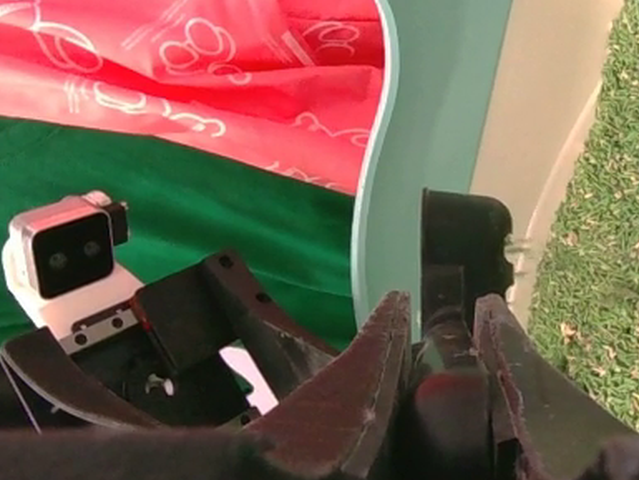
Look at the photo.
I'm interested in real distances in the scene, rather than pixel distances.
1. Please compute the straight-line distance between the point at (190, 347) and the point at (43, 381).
80 millimeters
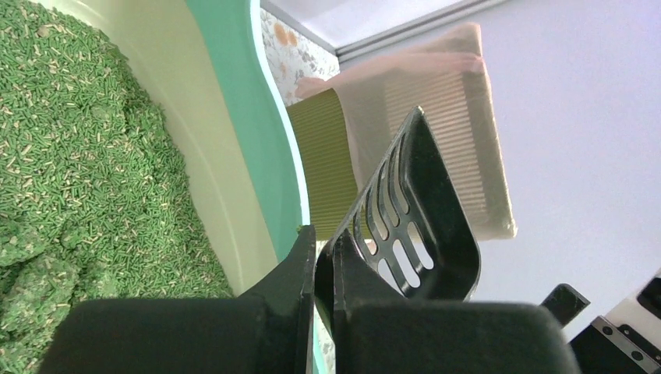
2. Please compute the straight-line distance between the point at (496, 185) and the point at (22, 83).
397 millimeters
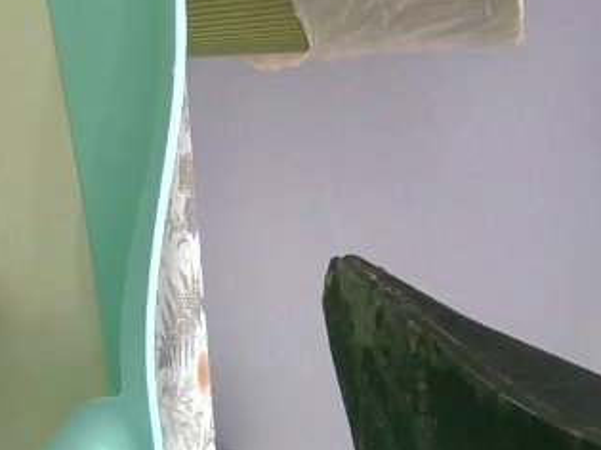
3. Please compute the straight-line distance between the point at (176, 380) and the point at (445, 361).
698 millimeters
